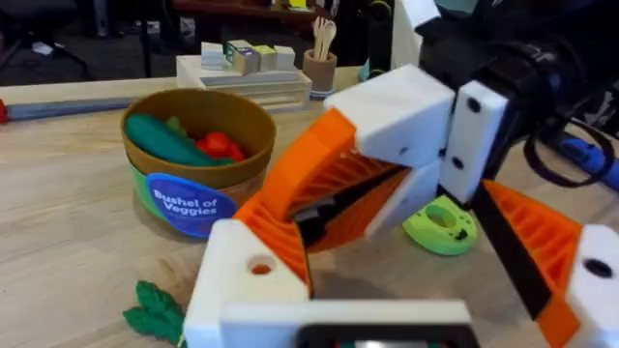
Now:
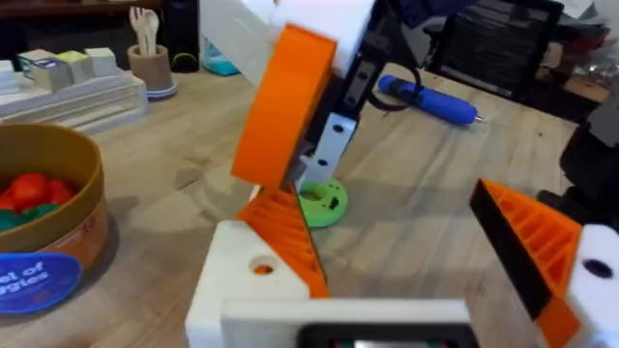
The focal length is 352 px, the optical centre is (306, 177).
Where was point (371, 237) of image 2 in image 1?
[494, 282]
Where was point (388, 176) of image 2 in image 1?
hidden
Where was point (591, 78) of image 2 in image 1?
out of view
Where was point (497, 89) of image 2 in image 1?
out of view
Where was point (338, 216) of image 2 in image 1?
[464, 248]
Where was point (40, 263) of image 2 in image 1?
[215, 200]
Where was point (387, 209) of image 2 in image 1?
hidden
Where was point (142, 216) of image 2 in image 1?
hidden
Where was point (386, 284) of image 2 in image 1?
[500, 334]
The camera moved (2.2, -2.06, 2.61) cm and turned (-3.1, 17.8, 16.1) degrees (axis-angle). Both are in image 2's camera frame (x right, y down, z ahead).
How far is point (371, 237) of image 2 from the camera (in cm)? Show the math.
Same point in image 1: (494, 282)
Lens distortion: small
With the camera's turn undone = (494, 282) rotated by (3.1, -17.8, -16.1) degrees = (386, 216)
Disparity in y = 216 − 237 = -21 px
Pixels from centre = 216 − 177 = 39 px
Depth = (focal length × move down − pixels from centre × move ahead) / disparity = (352 × (-2.06) − 39 × 2.61) / (-21) = (-725.12 − 101.79) / (-21) = -826.91 / (-21) = 39.4 cm
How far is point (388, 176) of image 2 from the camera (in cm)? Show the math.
Same point in image 1: hidden, so can't triangulate
Depth ≈ 50.8 cm
